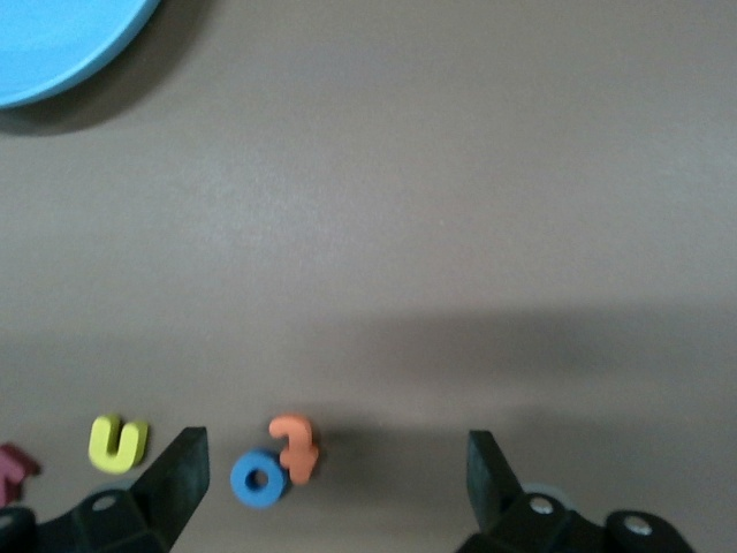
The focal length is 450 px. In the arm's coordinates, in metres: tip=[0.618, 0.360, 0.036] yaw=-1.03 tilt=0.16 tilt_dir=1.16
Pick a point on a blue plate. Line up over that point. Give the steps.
Blue plate: pixel (54, 40)
Going straight down, the gripper lands at: (355, 407)
Gap right in the picture ≈ -0.135 m
Gap up in the picture ≈ 0.170 m
Picture right, in the arm's axes = (cos(yaw), sin(yaw)) = (cos(-1.03), sin(-1.03)) = (0.515, -0.857)
Picture up, in the arm's axes = (-sin(yaw), cos(yaw)) = (0.857, 0.515)
Move = gap right × picture right + gap up × picture up = -0.135 × (0.515, -0.857) + 0.170 × (0.857, 0.515) = (0.076, 0.203) m
New position = tip + move = (0.618, 0.360) + (0.076, 0.203) = (0.694, 0.563) m
Distance to move = √(0.076² + 0.203²) = 0.217 m
Lined up already (within 0.02 m)? 0.217 ≥ 0.02, so no
